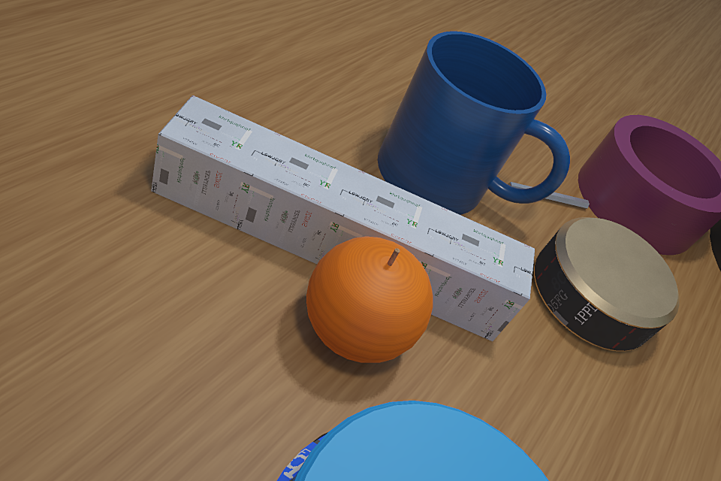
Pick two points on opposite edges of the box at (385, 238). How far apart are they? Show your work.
Physical size ≈ 21.0 cm
Endpoints: (158, 137), (527, 301)
Size in the image = sqrt((527 - 158)^2 + (301 - 137)^2) = 404 px
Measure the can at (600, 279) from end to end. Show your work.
Physical size ≈ 8.2 cm
Endpoints: (555, 233), (655, 334)
Size in the image = sqrt((655 - 555)^2 + (334 - 233)^2) = 142 px
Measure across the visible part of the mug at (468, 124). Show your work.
Physical size ≈ 11.0 cm
Endpoints: (405, 95), (568, 170)
Size in the image = sqrt((568 - 405)^2 + (170 - 95)^2) = 179 px
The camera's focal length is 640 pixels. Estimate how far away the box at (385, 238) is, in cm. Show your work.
Distance from the camera = focal length * physical size / size in the image = 640 * 21.0 / 404 = 33.3 cm
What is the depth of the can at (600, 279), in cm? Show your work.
Distance from the camera = focal length * physical size / size in the image = 640 * 8.2 / 142 = 37.0 cm
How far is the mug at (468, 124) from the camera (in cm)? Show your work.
Distance from the camera = focal length * physical size / size in the image = 640 * 11.0 / 179 = 39.3 cm
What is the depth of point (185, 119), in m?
0.34
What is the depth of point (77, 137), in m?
0.37
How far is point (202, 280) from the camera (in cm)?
33.2
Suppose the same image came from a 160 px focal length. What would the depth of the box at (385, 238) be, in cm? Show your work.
Distance from the camera = focal length * physical size / size in the image = 160 * 21.0 / 404 = 8.3 cm
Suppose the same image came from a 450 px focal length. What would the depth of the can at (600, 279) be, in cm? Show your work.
Distance from the camera = focal length * physical size / size in the image = 450 * 8.2 / 142 = 26.0 cm
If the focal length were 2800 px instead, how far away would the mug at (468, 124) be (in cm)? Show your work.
Distance from the camera = focal length * physical size / size in the image = 2800 * 11.0 / 179 = 172.1 cm
